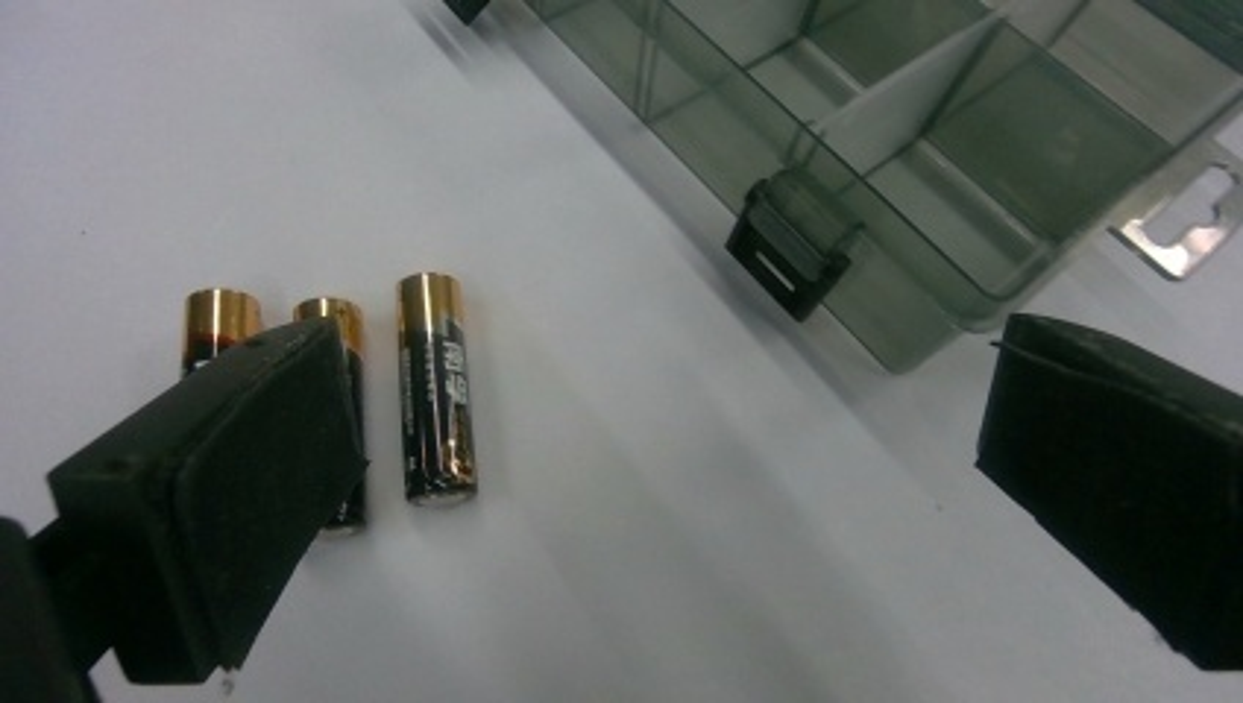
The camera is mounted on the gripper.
The real-world width of the batteries at (435, 385) is close to 0.013 meters.
Between the organizer box at (939, 162) and the batteries at (435, 385), the nearer to the camera turns out to be the batteries.
